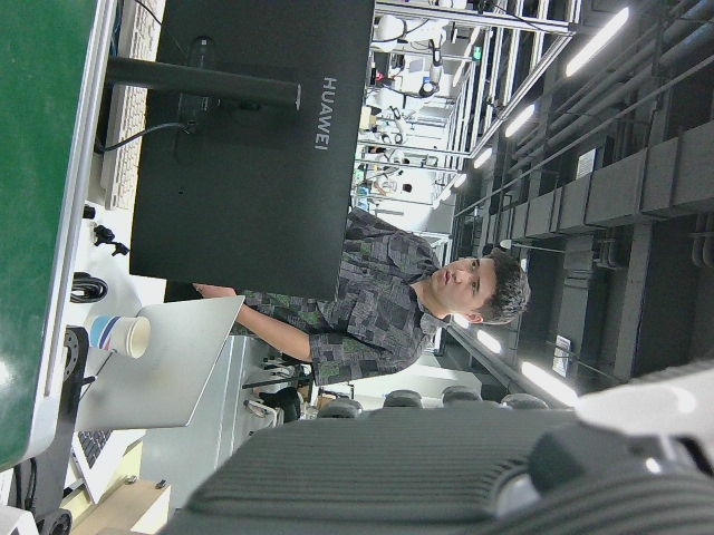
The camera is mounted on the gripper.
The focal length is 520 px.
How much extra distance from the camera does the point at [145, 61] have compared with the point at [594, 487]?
Around 61.2 cm deeper.
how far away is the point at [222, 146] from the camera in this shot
Roughly 77.5 cm from the viewpoint.
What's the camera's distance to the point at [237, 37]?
Maybe 76.8 cm.
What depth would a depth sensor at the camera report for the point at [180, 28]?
77.5 cm, roughly.
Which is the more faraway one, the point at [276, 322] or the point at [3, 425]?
The point at [276, 322] is deeper.
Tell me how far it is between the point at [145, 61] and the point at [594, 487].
About 75.0 cm, straight-line.
